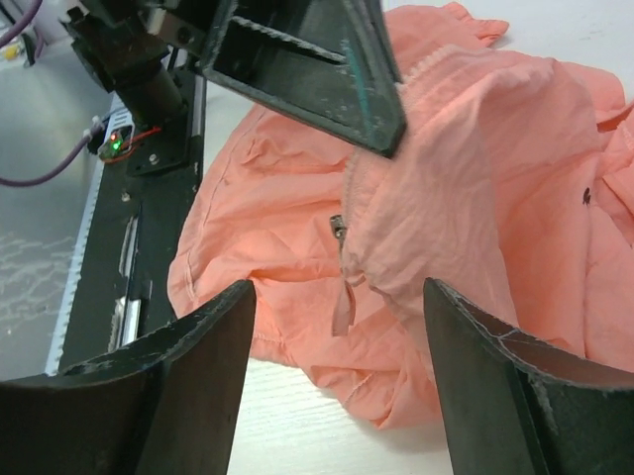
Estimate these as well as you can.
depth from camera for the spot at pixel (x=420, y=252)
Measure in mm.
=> 143 mm
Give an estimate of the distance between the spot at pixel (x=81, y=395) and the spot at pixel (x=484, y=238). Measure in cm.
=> 13.6 cm
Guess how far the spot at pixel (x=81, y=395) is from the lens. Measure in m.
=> 0.052 m
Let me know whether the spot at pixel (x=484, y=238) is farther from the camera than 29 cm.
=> no
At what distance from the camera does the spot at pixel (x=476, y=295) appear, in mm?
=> 157 mm
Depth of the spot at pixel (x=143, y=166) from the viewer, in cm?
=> 48.5 cm
